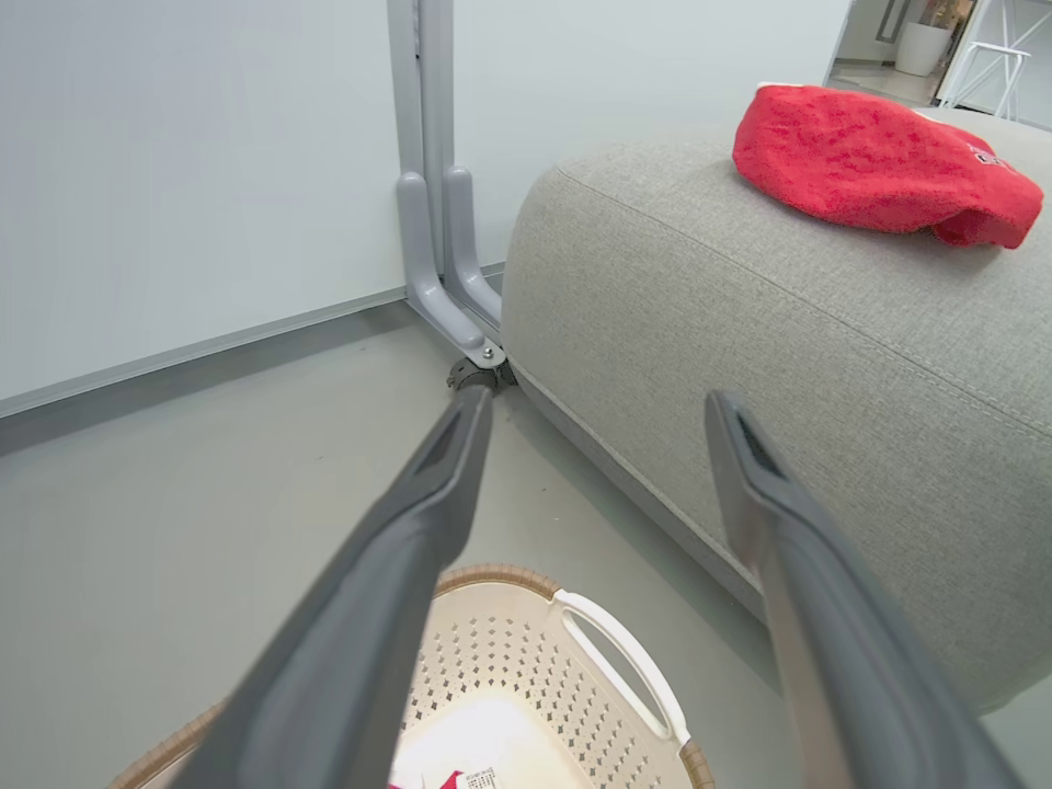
To place the garment at (867, 166) at the basket at (525, 708), the robot would have to move it horizontally to the left in the image.
For the garment at (867, 166) versus the basket at (525, 708) in the camera frame, the vertical direction is up.
